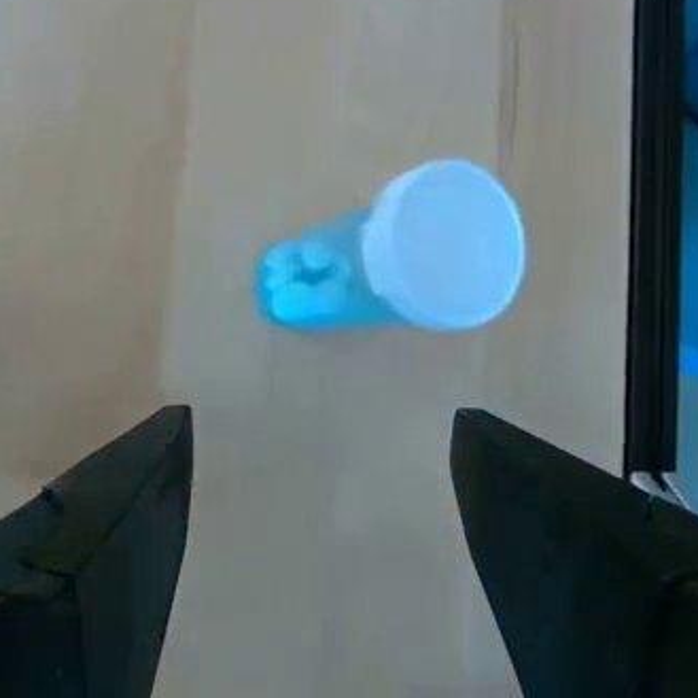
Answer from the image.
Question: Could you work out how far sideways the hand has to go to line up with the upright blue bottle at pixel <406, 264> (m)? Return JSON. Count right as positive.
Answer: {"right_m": 0.011}

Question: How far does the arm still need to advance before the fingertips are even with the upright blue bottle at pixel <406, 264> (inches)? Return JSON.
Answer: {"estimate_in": 0.3}

